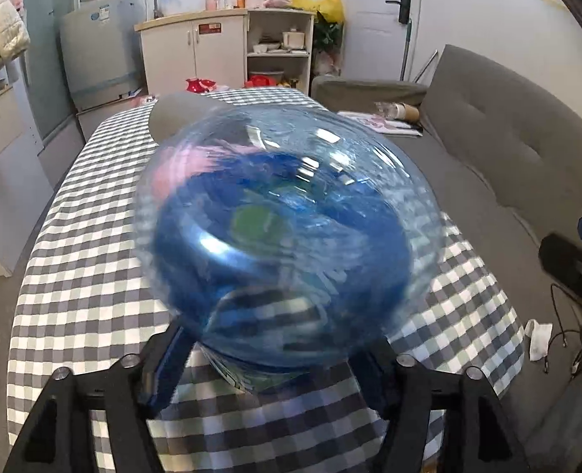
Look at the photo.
Input: what is distance of pixel x=310, y=412 to the camera
Tell me briefly.
Output: Depth: 104 millimeters.
Input: Which is nearer to the camera, would you say: pixel x=70, y=356 or pixel x=216, y=29? Tell me briefly.
Output: Looks like pixel x=70, y=356.
Input: closer one? pixel x=145, y=399 / pixel x=111, y=358
Tell me briefly.
Output: Going with pixel x=145, y=399.
Input: Depth estimate for pixel x=64, y=307, please. Tell me briefly.
Output: I'd say 120 millimeters.
Input: Along the viewing direction, how far away is pixel x=90, y=316? Tell me briefly.
Output: Estimated at 121 millimeters.
Input: How far is pixel x=310, y=412 away from pixel x=216, y=29? Tell me briefly.
Output: roughly 1889 millimeters
